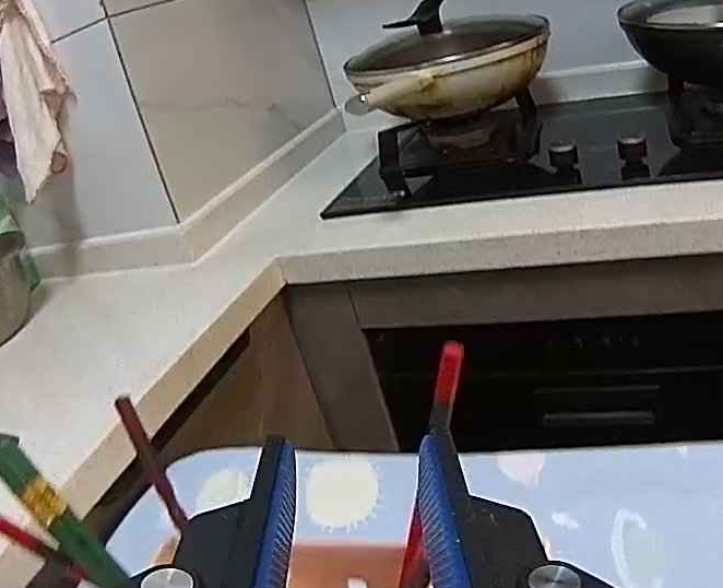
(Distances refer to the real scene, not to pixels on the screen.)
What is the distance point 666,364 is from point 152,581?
2.595ft

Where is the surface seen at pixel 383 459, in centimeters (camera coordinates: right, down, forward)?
(1.7, 12.7, 51.2)

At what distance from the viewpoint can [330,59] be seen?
4.331 feet

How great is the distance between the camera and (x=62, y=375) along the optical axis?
70.9 centimetres

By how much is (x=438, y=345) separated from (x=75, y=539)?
65.1 centimetres

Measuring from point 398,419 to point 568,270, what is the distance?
34.9cm

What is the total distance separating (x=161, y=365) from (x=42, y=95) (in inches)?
17.75

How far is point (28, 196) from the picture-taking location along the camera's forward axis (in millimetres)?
843

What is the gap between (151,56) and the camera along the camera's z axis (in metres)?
0.854

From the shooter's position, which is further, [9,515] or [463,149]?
[463,149]

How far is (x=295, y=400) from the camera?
91.6 centimetres

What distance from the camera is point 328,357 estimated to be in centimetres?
93.1

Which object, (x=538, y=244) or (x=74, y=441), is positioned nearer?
(x=74, y=441)

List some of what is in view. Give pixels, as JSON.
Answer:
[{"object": "red chopstick", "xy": [413, 559]}]

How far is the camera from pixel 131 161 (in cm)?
87.7

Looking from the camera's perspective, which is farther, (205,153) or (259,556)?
(205,153)

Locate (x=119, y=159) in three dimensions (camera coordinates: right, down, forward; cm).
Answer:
(-33.3, -18.6, 88.2)

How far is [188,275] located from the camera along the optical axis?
874 mm
